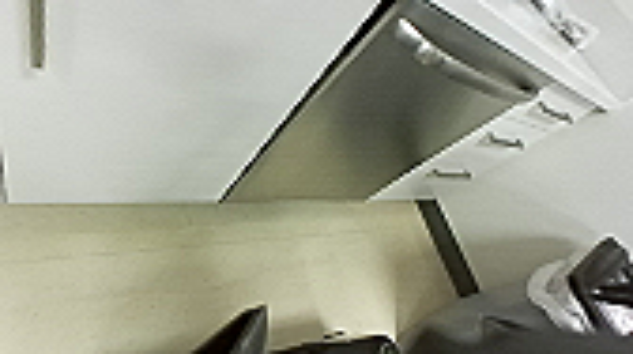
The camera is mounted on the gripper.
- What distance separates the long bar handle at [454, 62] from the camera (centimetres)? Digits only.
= 59.6
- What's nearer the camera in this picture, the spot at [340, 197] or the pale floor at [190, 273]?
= pale floor at [190, 273]
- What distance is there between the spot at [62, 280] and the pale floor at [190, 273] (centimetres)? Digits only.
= 28.9
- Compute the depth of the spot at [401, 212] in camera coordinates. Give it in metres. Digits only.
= 1.653
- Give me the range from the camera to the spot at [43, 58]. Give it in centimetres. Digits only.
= 47.1
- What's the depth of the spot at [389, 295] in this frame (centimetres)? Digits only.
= 133.3
